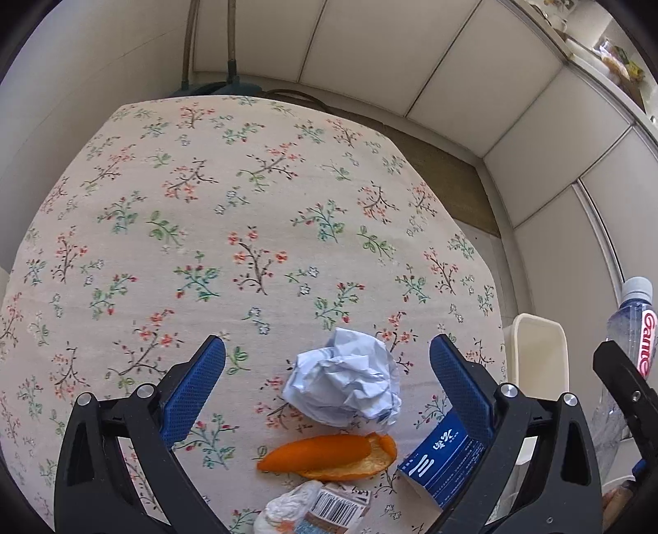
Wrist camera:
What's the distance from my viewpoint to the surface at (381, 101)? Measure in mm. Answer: 755
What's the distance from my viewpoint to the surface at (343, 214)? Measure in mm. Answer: 254
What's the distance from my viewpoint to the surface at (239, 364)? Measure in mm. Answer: 172
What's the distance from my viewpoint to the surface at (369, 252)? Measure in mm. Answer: 250
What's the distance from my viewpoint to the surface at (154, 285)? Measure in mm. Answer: 173
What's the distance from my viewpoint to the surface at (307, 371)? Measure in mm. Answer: 152
